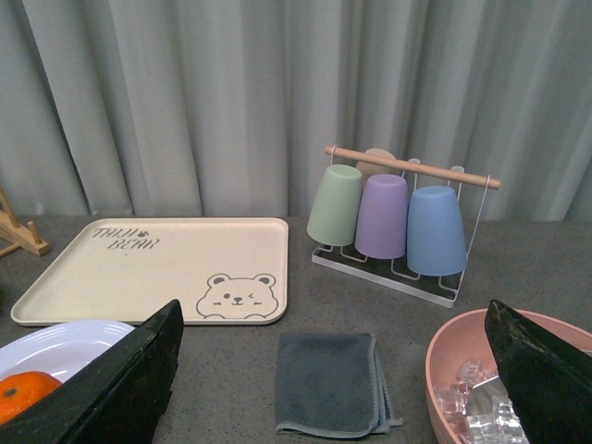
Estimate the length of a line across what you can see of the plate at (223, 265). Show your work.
Physical size ≈ 39.0 cm
Opposite edges: (44, 271), (287, 270)
Size in the image = √((287 - 44)² + (271 - 270)²) = 243 px
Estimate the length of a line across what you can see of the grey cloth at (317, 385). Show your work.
Physical size ≈ 12.0 cm
Opposite edges: (276, 385), (386, 385)
Size in the image = 386 - 276 = 110 px
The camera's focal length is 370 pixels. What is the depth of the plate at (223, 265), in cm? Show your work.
Distance = focal length × physical size / size in the image = 370 × 39.0 / 243 = 59.4 cm
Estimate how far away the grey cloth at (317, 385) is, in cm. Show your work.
Distance = focal length × physical size / size in the image = 370 × 12.0 / 110 = 40.4 cm
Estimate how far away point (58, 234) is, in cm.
69.1
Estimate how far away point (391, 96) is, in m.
0.645
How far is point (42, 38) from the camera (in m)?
0.559
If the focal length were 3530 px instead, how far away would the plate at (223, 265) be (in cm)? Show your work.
Distance = focal length × physical size / size in the image = 3530 × 39.0 / 243 = 566.5 cm
